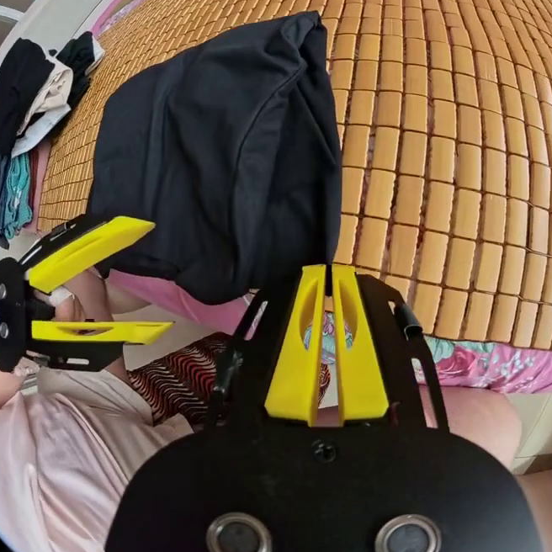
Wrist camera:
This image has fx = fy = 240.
How much extra distance from the camera does the surface at (159, 288) have compared with the pink floral sheet at (492, 363)?

The surface at (159, 288) is farther by 14.4 cm.

How much larger is the depth of the surface at (305, 181) than that of the surface at (190, 453)?

Approximately 11.2 cm.

Is it more than 40 cm from the camera to the surface at (247, 183)? (yes/no)

no

